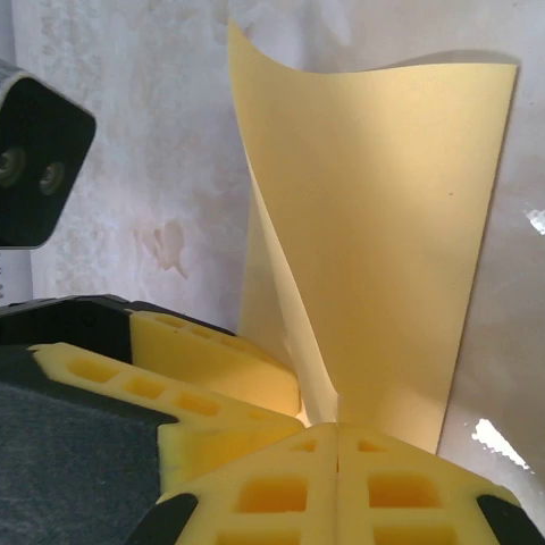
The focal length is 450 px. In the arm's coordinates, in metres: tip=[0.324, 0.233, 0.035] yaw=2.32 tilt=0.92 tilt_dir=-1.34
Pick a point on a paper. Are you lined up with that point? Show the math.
Paper: pixel (374, 164)
Going straight down, the gripper lands at: (416, 417)
Error right in the image ≈ -0.011 m
Error up in the image ≈ 0.063 m
Image right, in the arm's axes = (cos(yaw), sin(yaw)) = (cos(2.32), sin(2.32)) = (-0.681, 0.732)
Image up, in the arm's axes = (-sin(yaw), cos(yaw)) = (-0.732, -0.681)
Move = error right × image right + error up × image up = -0.011 × (-0.681, 0.732) + 0.063 × (-0.732, -0.681) = (-0.039, -0.051) m
Goal = tip + move = (0.324, 0.233) + (-0.039, -0.051) = (0.285, 0.182) m
Distance to move = √((-0.039)² + (-0.051)²) = 0.064 m
Lined up (within 0.02 m)? 0.064 ≥ 0.02, so no
